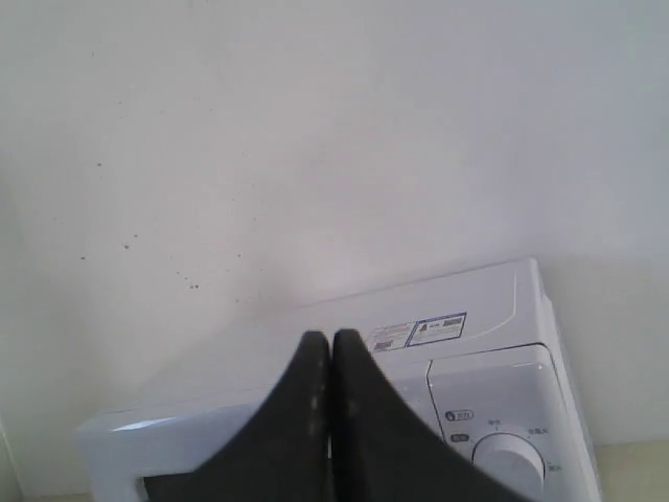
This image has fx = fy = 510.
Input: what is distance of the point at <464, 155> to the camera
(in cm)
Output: 64.1 centimetres
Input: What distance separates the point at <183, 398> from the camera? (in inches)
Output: 19.1 inches
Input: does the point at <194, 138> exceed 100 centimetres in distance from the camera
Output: No
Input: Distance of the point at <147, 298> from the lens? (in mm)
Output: 836 millimetres
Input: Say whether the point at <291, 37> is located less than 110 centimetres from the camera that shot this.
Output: Yes
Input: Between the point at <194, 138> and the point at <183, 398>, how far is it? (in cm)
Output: 40.4 centimetres
